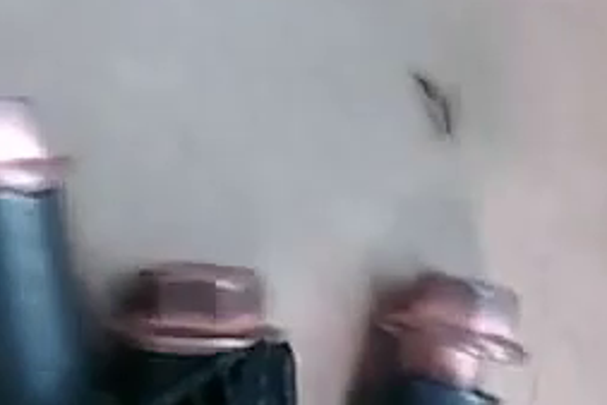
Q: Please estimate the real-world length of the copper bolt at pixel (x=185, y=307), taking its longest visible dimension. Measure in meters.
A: 0.020 m
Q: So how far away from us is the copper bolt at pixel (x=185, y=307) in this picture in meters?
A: 0.135 m
